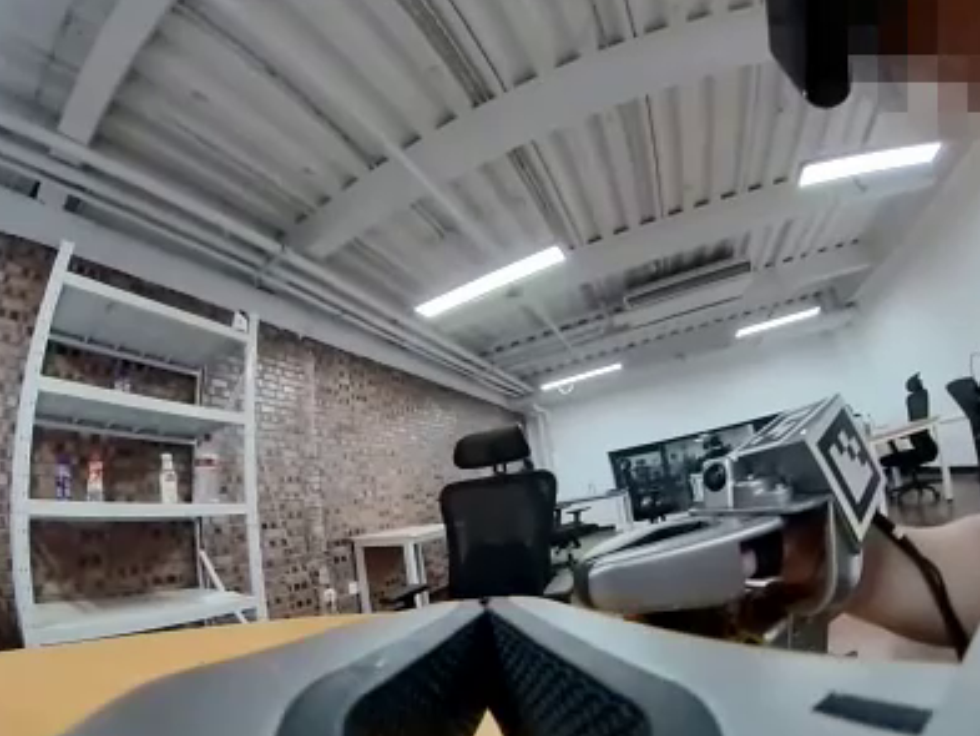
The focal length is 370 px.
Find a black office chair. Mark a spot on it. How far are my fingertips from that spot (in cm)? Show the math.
Where the fingertips would meet: pixel (501, 581), depth: about 11.0 cm
Black office chair: pixel (499, 512), depth: about 148.4 cm
Ahead = object depth - fingertip depth = 148.4 - 11.0 = 137.4 cm
Right of the fingertips: about 8.9 cm
Down from the fingertips: about 36.7 cm
Total distance = sqrt(ahead^2 + right^2 + down^2) = sqrt(137.4^2 + 8.9^2 + 36.7^2) = 142.5 cm
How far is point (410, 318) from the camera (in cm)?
352.3
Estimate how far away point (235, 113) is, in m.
1.47
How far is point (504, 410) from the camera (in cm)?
559.5
